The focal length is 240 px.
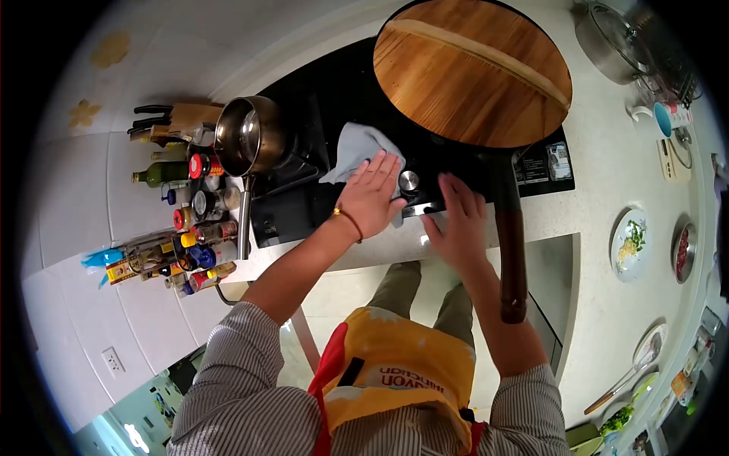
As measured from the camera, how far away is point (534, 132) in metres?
0.222

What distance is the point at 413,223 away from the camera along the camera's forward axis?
47.1 cm

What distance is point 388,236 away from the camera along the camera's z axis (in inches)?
18.98

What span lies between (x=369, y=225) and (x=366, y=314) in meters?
0.388

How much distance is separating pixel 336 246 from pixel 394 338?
0.354 metres

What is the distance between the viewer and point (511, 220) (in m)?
0.230

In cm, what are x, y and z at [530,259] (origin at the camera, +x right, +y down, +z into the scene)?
(98.8, 10.0, 129.6)

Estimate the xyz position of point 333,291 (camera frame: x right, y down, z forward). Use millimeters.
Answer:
(-324, 337, 1622)

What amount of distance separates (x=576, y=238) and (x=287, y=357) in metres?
2.580

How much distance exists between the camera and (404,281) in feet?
3.148

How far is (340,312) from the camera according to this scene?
5.824 ft

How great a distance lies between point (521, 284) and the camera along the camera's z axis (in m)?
0.219

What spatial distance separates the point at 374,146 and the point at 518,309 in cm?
36.3

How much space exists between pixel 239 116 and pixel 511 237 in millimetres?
595

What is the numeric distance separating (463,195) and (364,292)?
1316 mm

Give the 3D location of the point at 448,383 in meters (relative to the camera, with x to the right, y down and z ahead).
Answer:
(0.181, 0.362, 0.513)

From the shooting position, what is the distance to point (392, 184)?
16.30 inches

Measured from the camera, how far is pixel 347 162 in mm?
439
